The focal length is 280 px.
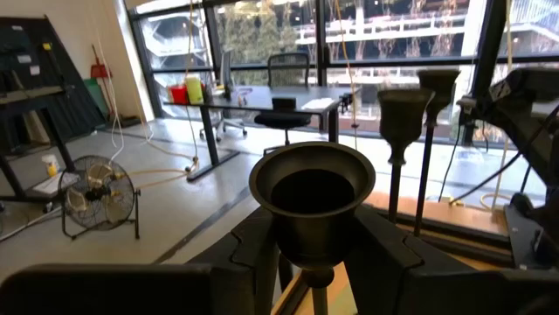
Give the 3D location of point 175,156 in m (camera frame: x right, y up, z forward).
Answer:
(-1.270, 0.050, 3.377)

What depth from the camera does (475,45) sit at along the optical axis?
259.2 centimetres

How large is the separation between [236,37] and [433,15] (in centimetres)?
220.9

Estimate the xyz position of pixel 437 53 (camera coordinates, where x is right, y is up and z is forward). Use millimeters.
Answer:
(1509, 1035, 2727)

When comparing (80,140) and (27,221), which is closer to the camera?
(27,221)

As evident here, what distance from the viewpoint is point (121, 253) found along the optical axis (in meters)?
1.874

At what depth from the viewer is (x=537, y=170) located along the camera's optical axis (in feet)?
1.613

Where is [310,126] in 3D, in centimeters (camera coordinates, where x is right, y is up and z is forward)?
(35.8, 42.7, 357.6)

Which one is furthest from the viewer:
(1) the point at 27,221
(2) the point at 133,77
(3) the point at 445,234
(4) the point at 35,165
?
(2) the point at 133,77

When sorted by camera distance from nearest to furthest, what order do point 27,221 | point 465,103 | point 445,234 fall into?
point 445,234 → point 465,103 → point 27,221

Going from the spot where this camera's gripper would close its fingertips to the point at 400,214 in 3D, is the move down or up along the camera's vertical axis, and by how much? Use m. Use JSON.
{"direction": "down", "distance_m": 0.103}

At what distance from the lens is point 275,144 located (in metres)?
3.366

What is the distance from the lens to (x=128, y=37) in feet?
13.865

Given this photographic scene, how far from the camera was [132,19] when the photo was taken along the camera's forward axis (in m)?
4.208

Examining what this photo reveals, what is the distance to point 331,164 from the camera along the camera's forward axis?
96 millimetres

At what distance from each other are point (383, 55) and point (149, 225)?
272.5 centimetres

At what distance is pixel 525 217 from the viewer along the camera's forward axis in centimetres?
57.5

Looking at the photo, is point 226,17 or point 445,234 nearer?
point 445,234

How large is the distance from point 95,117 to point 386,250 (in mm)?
5422

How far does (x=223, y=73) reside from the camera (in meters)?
3.431

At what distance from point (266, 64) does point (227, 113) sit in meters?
0.897

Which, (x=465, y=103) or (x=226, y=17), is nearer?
(x=465, y=103)

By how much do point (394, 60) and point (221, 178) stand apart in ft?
7.000

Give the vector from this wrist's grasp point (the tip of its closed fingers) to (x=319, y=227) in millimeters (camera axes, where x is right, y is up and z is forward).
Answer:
(0, 1, -32)

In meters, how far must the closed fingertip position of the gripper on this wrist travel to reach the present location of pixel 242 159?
3.066

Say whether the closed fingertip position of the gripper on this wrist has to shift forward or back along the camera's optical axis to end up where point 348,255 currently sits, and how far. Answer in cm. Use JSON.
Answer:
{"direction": "back", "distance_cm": 1.9}

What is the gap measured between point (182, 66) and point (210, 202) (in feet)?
8.661
